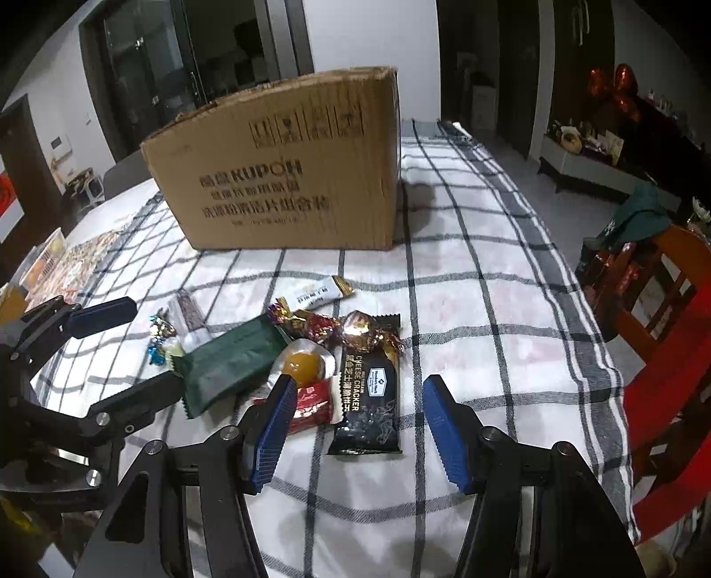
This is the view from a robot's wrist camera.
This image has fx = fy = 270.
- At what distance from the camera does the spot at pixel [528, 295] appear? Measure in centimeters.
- 19.3 centimeters
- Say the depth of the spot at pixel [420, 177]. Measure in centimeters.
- 32.5 centimeters
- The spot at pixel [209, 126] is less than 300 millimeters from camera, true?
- yep
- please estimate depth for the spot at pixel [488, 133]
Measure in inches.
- 98.3 inches
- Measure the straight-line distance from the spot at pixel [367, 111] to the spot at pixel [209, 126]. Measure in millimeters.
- 121 millimeters
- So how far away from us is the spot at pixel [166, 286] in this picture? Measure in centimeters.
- 25.3 centimeters
